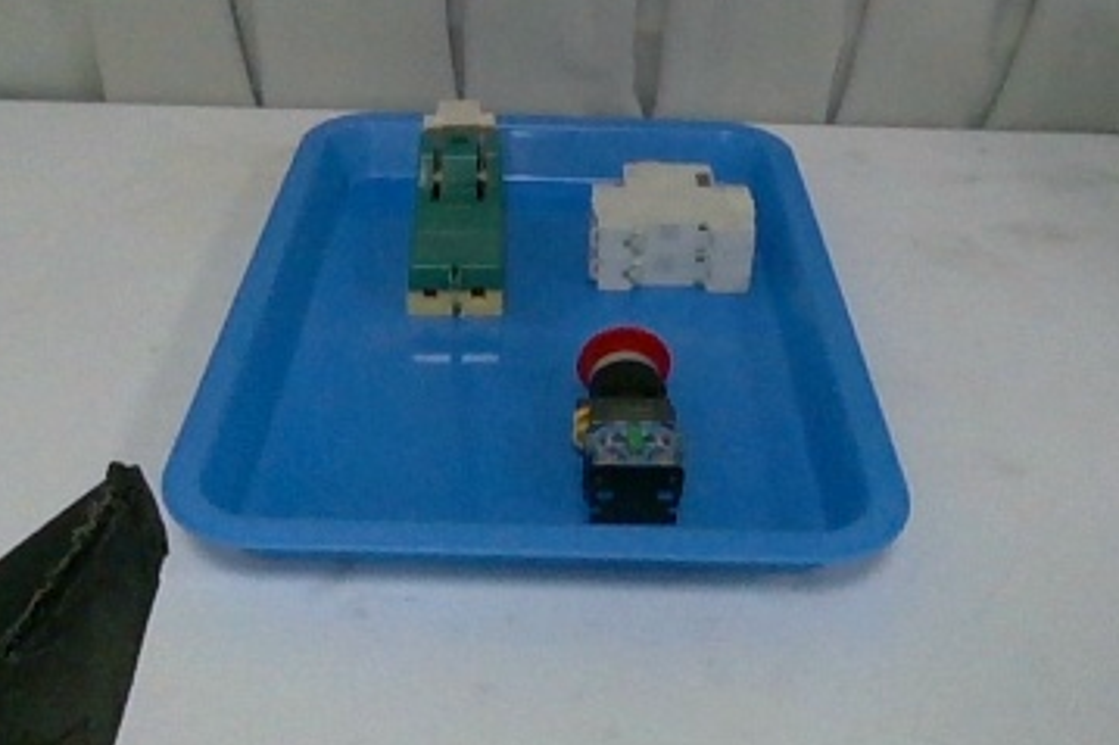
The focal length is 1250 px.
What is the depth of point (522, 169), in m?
0.683
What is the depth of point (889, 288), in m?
0.605
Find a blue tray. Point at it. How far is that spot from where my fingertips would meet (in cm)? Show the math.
Where the fingertips would meet: pixel (641, 489), depth ≈ 10.2 cm
Blue tray: pixel (356, 428), depth ≈ 50.9 cm
Forward = object depth − fingertip depth = 50.9 − 10.2 = 40.7 cm
Right of the fingertips ≈ -8.0 cm
Down from the fingertips ≈ 6.1 cm
Distance = √(forward² + right² + down²) = √(40.7² + (-8.0)² + 6.1²) = 41.9 cm
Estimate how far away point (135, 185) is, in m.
0.685
